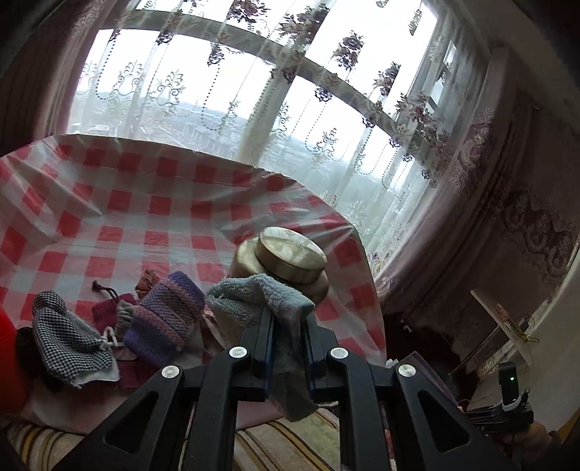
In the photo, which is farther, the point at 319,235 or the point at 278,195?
the point at 278,195

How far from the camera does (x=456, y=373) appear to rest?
46.26 inches

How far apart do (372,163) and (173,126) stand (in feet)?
2.626

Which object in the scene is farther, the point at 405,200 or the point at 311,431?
the point at 405,200

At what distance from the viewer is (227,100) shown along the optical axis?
0.538 m

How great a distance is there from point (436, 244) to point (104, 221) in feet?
4.932

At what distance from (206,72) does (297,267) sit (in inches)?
24.34

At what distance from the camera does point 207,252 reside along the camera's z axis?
0.473 m

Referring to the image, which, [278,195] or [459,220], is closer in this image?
[278,195]

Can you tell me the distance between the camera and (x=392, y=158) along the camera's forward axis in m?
0.883

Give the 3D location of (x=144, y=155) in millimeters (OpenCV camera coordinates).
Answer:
(-376, -250, 467)

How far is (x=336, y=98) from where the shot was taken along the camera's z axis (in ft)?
2.159

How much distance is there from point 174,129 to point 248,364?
685 mm

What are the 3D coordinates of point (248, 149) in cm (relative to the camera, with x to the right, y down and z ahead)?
(-12.1, -32.4, 66.8)

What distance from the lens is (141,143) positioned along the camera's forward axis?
45.9 centimetres

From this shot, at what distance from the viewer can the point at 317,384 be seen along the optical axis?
0.063 metres

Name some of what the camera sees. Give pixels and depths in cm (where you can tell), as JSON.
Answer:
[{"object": "black-and-white check pouch", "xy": [69, 337]}, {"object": "checked table", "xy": [145, 217], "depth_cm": 45.6}, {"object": "knitted purple pouch", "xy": [167, 319], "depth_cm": 23.3}, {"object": "pale blue-grey towel", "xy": [254, 297], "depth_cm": 11.1}]

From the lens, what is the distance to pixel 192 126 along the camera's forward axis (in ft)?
1.794
